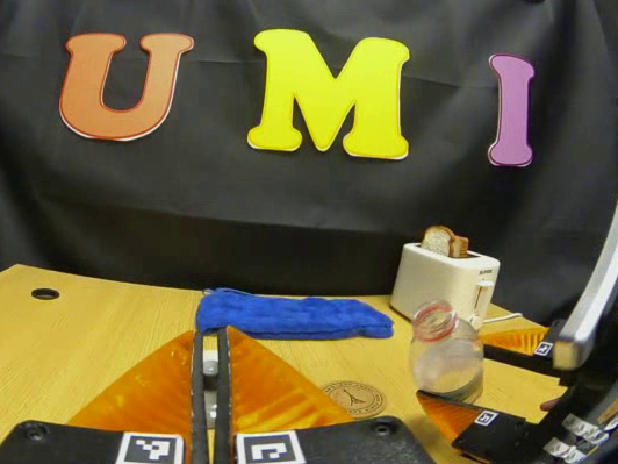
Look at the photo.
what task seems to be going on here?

handling a clear jar with a gripper

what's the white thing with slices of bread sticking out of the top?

it's a toaster.

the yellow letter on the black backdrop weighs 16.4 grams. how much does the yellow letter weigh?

the yellow letter weighs 16.4 grams.

Depth reading at the round brown coaster seen at (353,397), in m?

0.440 m.

Okay, how far behind the spot at pixel (19,378) does the spot at pixel (350,144) sit, in m?

0.457 m.

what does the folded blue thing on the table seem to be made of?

soft fabric

